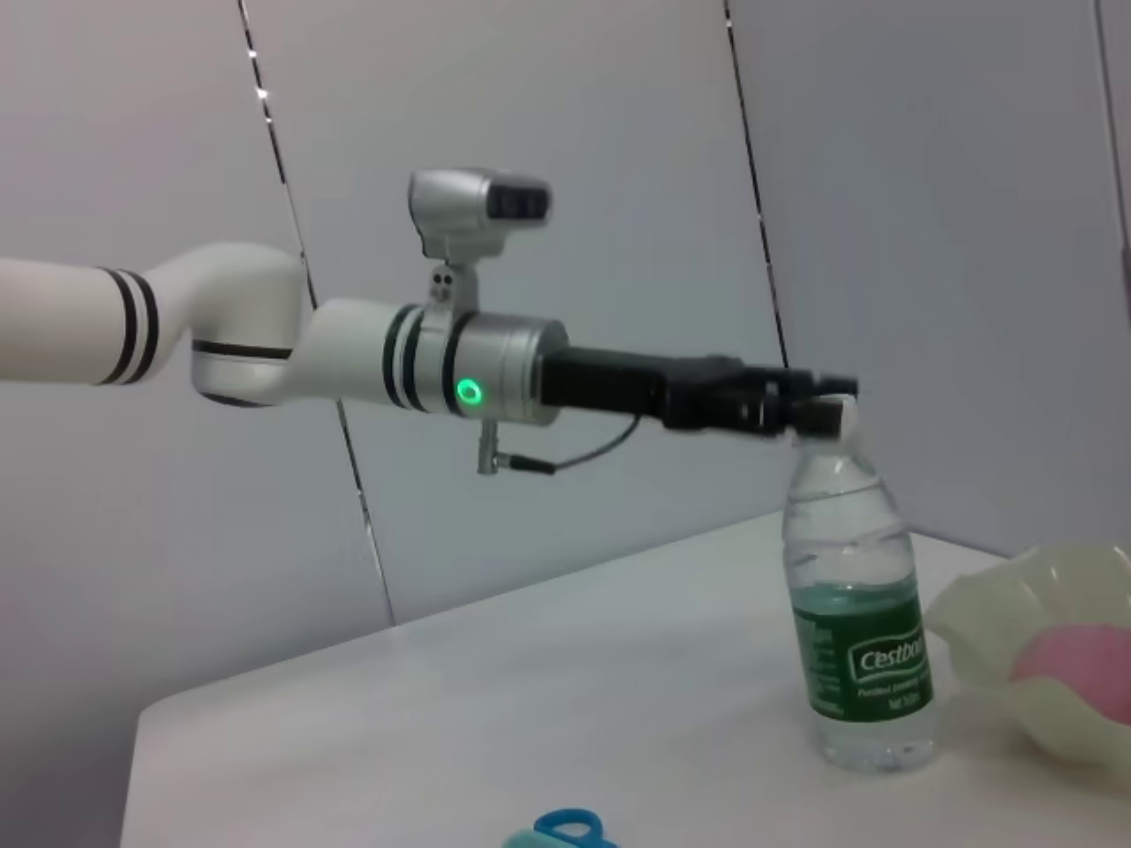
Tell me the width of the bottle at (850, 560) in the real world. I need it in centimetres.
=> around 5.8 cm
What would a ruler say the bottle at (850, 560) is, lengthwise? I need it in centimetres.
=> around 15.6 cm
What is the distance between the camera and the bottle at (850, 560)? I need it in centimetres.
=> around 49.8 cm
